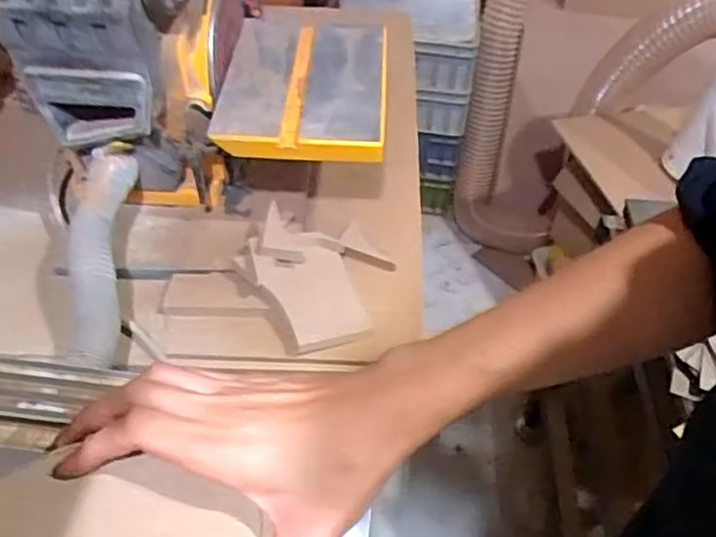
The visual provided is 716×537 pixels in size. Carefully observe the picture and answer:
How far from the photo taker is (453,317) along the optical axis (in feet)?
5.721

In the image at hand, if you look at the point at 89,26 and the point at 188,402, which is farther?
the point at 89,26

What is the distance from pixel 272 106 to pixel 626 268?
38.1 centimetres

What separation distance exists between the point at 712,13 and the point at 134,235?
1.144 meters

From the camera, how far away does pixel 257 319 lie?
0.598 metres

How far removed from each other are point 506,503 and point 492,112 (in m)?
1.025

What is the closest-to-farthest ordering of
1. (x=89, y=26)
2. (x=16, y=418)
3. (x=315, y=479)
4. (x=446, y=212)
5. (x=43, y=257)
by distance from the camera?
(x=315, y=479)
(x=16, y=418)
(x=89, y=26)
(x=43, y=257)
(x=446, y=212)

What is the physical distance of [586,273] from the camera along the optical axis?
1.195 feet

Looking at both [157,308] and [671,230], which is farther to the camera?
[157,308]

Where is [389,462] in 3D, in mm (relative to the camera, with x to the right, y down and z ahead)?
(15, 92, 311)

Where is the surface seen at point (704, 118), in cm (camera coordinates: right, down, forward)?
(70.2, -30.5, 130.6)

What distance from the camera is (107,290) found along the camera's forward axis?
55.8 centimetres

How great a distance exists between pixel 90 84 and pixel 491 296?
4.695 ft

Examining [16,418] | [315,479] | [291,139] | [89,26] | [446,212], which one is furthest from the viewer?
[446,212]

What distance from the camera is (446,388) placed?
0.323 metres

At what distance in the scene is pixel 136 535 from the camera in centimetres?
30.3

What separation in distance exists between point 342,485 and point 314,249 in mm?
357

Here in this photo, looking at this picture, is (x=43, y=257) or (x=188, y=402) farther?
(x=43, y=257)

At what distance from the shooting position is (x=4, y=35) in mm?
533

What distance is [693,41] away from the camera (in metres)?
1.282

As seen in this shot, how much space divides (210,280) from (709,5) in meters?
1.126

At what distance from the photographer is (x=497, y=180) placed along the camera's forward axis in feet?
6.157

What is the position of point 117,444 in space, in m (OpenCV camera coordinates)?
(-0.110, 0.081, 0.305)
